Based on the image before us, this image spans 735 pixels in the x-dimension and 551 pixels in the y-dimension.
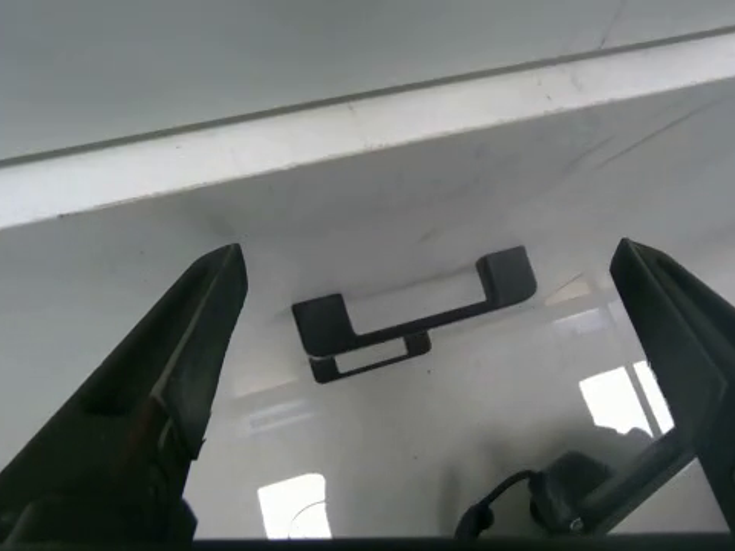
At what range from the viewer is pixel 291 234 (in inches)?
5.84

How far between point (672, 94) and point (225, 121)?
0.120m

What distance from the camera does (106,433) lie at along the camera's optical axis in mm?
76

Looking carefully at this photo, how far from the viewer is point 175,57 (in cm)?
9.2

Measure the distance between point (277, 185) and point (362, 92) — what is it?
30 mm

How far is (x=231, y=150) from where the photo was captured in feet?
0.376

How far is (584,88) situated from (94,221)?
124 mm

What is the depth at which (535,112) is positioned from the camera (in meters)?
0.125

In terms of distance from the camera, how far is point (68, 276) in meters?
0.131

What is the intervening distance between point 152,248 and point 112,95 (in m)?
0.043

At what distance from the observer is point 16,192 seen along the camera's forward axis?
0.108 m

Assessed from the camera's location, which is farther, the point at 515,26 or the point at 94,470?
the point at 515,26

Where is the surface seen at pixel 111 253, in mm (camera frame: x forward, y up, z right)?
(126, 5, -63)

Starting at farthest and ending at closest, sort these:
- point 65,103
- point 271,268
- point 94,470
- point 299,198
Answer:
1. point 271,268
2. point 299,198
3. point 65,103
4. point 94,470

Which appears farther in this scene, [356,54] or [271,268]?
[271,268]

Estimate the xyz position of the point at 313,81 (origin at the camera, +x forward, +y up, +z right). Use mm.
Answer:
(110, 42, -12)

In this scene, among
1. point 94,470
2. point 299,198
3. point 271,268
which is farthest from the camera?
point 271,268

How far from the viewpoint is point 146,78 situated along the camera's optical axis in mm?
95

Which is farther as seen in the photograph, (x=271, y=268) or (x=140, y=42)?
(x=271, y=268)

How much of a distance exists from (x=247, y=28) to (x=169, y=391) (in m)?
0.066

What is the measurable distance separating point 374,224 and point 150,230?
6.5 centimetres

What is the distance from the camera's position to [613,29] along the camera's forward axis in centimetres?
12.2

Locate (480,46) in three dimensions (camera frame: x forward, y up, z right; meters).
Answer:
(0.115, 0.053, 0.026)
